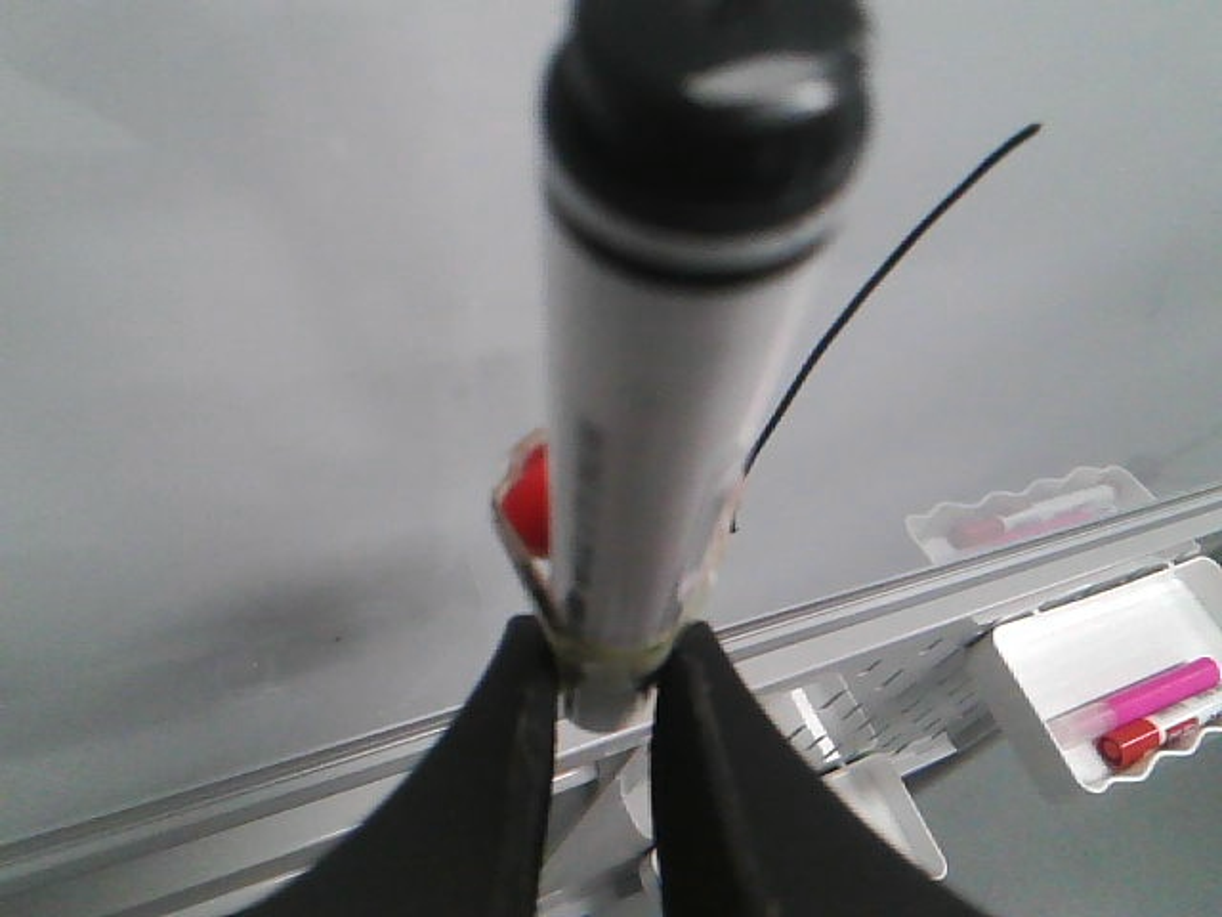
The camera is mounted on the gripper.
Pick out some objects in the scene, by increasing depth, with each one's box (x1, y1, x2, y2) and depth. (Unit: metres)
1. red marker: [1098, 688, 1222, 770]; 0.475 m
2. white plastic basket: [968, 558, 1222, 799]; 0.484 m
3. pink marker: [1048, 657, 1222, 747]; 0.501 m

